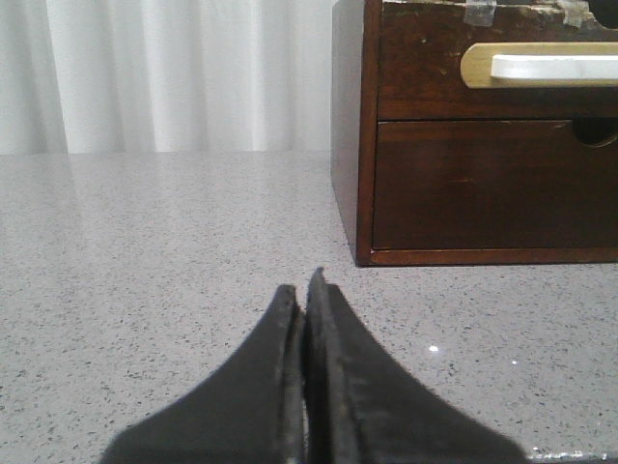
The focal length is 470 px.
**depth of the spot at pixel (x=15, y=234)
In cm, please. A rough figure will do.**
The depth is 45 centimeters.

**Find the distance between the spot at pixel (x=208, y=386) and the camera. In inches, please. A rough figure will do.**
It's about 3 inches away.

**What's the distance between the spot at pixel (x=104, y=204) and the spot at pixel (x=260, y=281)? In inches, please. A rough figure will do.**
Roughly 11 inches.

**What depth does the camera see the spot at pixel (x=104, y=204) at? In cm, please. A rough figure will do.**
Somewhere near 53 centimeters.

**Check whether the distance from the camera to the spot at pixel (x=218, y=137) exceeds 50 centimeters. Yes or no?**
Yes.

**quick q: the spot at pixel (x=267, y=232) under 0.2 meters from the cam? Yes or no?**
No.

